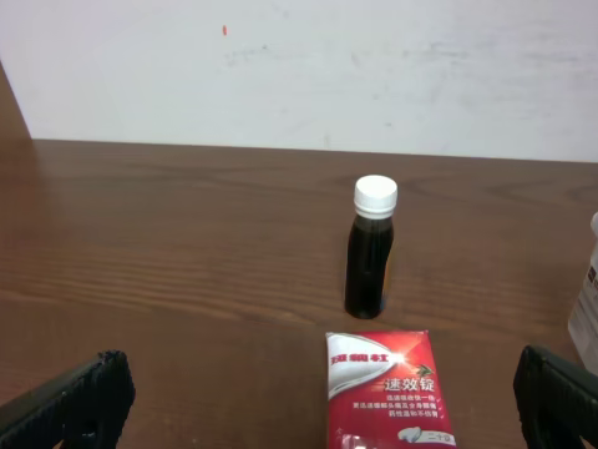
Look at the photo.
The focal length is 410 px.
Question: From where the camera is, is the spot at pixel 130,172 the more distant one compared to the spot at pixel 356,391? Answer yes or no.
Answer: Yes

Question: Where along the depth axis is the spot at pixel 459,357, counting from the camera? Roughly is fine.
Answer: 29 cm

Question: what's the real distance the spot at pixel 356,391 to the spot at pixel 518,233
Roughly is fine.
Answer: 29 cm

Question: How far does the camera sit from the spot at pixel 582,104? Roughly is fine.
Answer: 51 cm

